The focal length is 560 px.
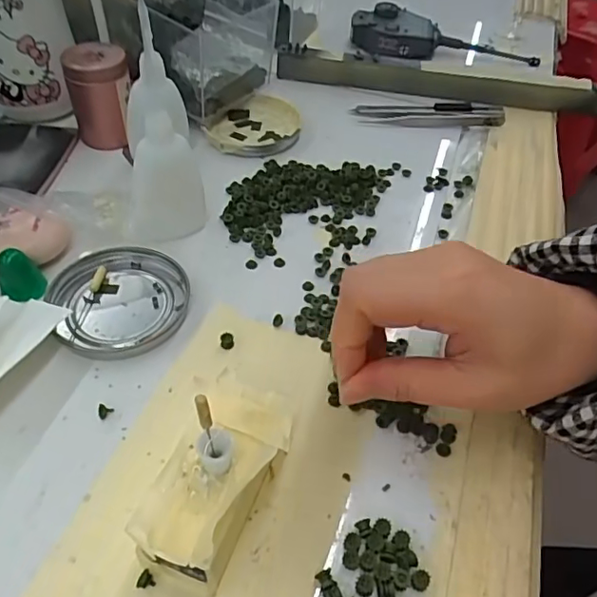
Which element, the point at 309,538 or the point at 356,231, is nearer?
the point at 309,538

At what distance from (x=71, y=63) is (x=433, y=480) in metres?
0.360

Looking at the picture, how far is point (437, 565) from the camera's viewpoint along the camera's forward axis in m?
0.239

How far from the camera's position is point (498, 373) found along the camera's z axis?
22.9 cm

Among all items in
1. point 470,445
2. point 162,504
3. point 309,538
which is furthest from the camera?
point 470,445

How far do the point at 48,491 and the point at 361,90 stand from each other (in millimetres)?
413

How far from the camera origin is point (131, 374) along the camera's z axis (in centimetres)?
29.4

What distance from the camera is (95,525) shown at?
9.51 inches

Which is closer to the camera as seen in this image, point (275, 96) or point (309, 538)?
point (309, 538)

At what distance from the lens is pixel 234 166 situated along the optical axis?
1.385ft

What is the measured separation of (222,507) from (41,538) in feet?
0.280

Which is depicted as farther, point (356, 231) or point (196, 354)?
point (356, 231)

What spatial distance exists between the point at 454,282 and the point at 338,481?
110 millimetres

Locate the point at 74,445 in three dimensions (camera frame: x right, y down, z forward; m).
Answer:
(-0.107, 0.070, 0.266)

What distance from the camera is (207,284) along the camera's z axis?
0.335 metres

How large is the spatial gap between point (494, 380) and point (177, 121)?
0.294 metres

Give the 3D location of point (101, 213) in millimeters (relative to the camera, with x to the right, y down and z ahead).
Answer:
(-124, -53, 350)

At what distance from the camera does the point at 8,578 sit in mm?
227

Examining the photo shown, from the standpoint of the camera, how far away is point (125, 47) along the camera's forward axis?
1.440 ft

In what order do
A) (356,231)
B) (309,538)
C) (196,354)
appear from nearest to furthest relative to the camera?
(309,538) < (196,354) < (356,231)

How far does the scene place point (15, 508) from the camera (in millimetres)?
246

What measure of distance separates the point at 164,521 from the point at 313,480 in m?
0.076

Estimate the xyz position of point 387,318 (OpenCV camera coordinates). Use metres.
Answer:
(0.036, 0.008, 0.223)
